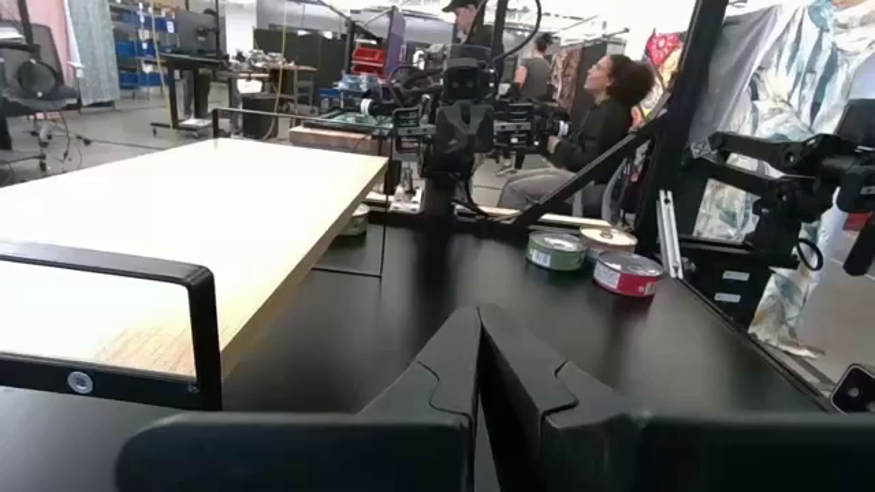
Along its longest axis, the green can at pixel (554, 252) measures 8.3 centimetres.
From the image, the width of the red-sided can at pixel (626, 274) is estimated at 7.8 centimetres.
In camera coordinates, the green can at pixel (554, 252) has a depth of 64.0 centimetres.
